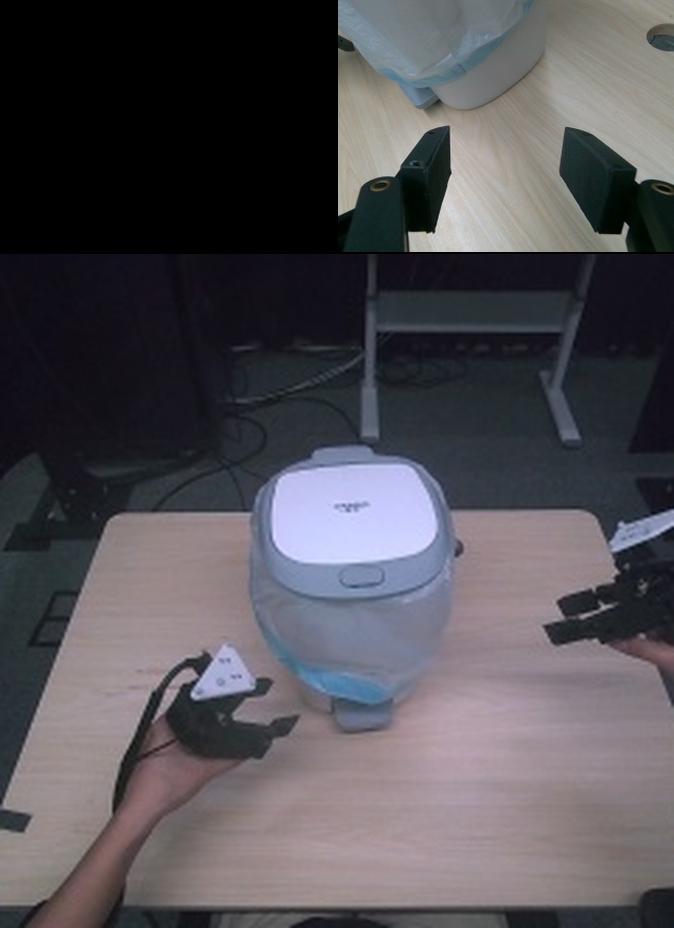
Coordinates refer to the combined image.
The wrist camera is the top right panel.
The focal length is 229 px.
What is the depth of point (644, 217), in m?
0.060
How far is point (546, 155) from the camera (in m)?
0.256
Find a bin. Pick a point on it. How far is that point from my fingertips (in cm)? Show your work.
Where the fingertips would meet: pixel (501, 139), depth: about 11.2 cm
Bin: pixel (493, 68), depth: about 25.8 cm
Forward = object depth - fingertip depth = 25.8 - 11.2 = 14.6 cm
Right of the fingertips: about 0.2 cm
Down from the fingertips: about -7.1 cm
Straight-line distance = sqrt(forward^2 + right^2 + down^2) = sqrt(14.6^2 + 0.2^2 + (-7.1)^2) = 16.2 cm
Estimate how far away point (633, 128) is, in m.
0.248
